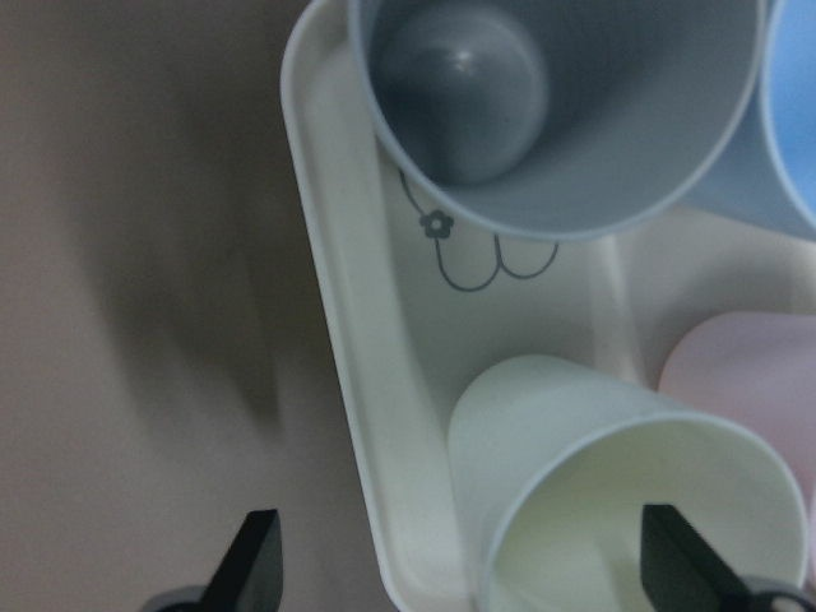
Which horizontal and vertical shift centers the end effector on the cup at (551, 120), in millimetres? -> Right: 29 millimeters and up: 111 millimeters
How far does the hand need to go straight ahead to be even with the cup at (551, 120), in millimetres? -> 30 millimeters
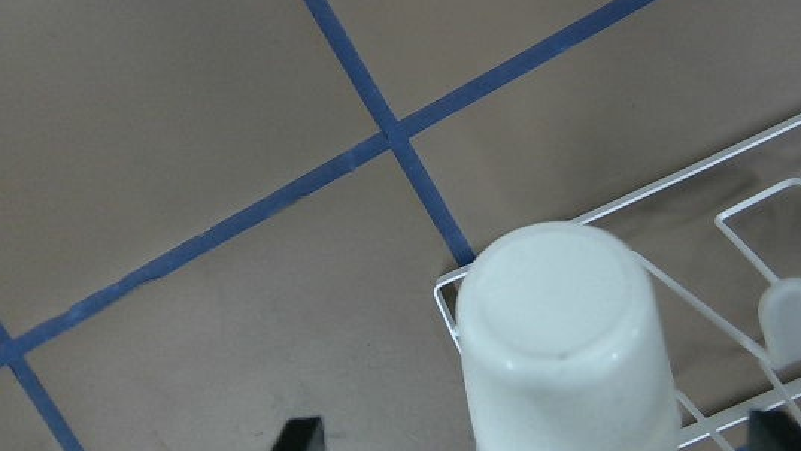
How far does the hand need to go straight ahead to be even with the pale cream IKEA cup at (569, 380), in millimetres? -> 36 millimeters
